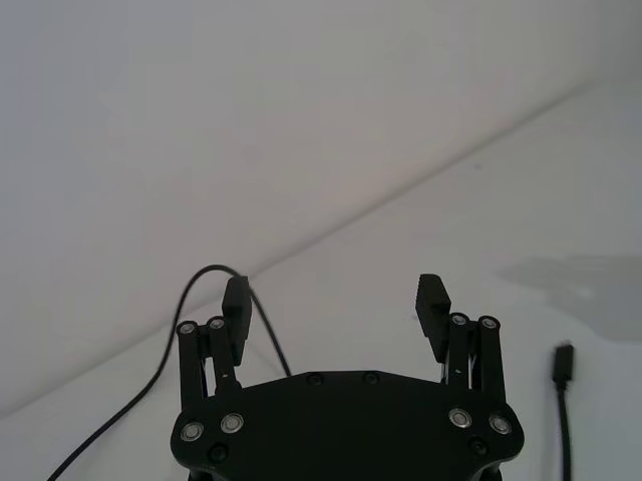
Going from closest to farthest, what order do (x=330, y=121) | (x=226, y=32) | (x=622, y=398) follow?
(x=622, y=398)
(x=226, y=32)
(x=330, y=121)

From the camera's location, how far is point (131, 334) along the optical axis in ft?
1.30

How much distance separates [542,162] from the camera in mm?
513

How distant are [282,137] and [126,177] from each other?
6.31 inches

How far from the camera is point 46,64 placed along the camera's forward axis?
0.951ft

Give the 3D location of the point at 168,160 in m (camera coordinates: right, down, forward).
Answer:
(-0.140, -0.075, 0.361)

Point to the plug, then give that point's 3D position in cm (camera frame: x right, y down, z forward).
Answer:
(564, 362), at (16.9, 8.3, 27.0)

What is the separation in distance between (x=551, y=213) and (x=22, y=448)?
1.784 ft

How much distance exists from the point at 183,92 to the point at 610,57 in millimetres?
791

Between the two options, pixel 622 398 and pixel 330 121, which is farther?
pixel 330 121

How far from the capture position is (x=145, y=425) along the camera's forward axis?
12.48 inches

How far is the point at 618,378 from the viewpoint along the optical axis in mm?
252

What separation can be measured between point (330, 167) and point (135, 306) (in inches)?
10.26

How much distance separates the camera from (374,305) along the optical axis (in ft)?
1.19

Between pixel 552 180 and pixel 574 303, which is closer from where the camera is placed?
pixel 574 303

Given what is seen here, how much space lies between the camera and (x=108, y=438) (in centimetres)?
31.7

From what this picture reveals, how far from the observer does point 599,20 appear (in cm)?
66.2

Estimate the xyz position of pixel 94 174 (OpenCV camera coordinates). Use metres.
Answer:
(-0.190, -0.057, 0.331)
